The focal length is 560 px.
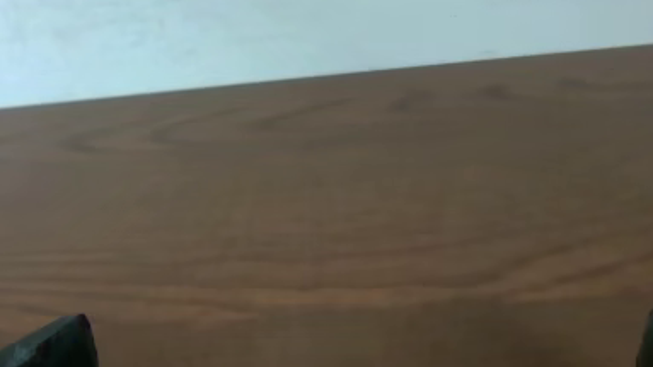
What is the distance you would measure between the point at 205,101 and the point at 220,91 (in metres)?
0.025

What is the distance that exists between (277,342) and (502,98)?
1.059 feet

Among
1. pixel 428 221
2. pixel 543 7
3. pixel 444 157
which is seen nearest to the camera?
pixel 428 221

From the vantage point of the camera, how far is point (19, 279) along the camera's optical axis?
15.73 inches

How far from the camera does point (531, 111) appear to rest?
0.483 metres

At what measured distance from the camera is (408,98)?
539mm

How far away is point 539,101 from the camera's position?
49.5 centimetres

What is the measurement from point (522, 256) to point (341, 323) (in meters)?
0.120

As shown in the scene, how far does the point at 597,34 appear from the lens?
55.8 centimetres

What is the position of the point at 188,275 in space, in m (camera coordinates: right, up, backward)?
(-0.090, -0.060, -0.375)

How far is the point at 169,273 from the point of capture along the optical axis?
0.379 m

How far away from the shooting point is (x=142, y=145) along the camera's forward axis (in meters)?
0.538

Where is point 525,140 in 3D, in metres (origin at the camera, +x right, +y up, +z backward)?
(0.165, 0.035, -0.445)

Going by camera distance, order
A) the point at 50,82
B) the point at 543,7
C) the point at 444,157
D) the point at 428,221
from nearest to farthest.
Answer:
the point at 428,221 → the point at 444,157 → the point at 543,7 → the point at 50,82

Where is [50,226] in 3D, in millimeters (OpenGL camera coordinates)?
(-215, -33, -448)

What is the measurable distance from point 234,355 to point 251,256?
0.264 feet

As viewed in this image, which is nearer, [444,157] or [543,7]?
[444,157]

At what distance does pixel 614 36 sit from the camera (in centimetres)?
55.7

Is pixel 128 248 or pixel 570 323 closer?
pixel 570 323

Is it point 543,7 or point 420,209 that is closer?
point 420,209

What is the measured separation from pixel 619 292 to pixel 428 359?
11.6 cm

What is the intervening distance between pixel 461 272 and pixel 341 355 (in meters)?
0.091

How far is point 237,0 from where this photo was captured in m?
0.566
